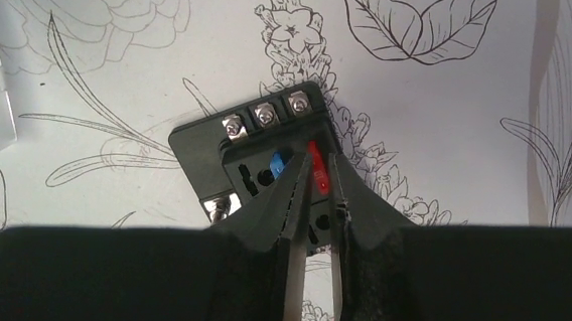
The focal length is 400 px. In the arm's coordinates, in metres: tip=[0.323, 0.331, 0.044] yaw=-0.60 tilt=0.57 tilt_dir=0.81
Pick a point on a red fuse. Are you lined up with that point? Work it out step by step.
Red fuse: at (320, 177)
Where the gripper would land: (307, 144)
Offset right in the picture ≈ 0.005 m
Offset up in the picture ≈ -0.014 m
Picture right, in the arm's axes = (cos(yaw), sin(yaw)) = (cos(-0.60), sin(-0.60)) = (0.825, -0.565)
Picture up, in the arm's axes = (-sin(yaw), cos(yaw)) = (0.565, 0.825)
Move = offset right × picture right + offset up × picture up = 0.005 × (0.825, -0.565) + (-0.014) × (0.565, 0.825) = (-0.004, -0.014) m
New position = tip + move = (0.323, 0.331) + (-0.004, -0.014) = (0.319, 0.317) m
Distance to move = √((-0.004)² + (-0.014)²) = 0.015 m
Lined up (within 0.02 m)? 0.015 < 0.02, so yes
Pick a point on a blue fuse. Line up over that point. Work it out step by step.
Blue fuse: at (276, 161)
Where the gripper would land: (307, 144)
Offset right in the picture ≈ -0.013 m
Offset up in the picture ≈ -0.005 m
Picture right, in the arm's axes = (cos(yaw), sin(yaw)) = (cos(-0.60), sin(-0.60)) = (0.825, -0.565)
Picture up, in the arm's axes = (-sin(yaw), cos(yaw)) = (0.565, 0.825)
Move = offset right × picture right + offset up × picture up = -0.013 × (0.825, -0.565) + (-0.005) × (0.565, 0.825) = (-0.014, 0.003) m
New position = tip + move = (0.323, 0.331) + (-0.014, 0.003) = (0.309, 0.334) m
Distance to move = √((-0.014)² + 0.003²) = 0.014 m
Lined up before moving (within 0.02 m)? 0.014 < 0.02, so yes
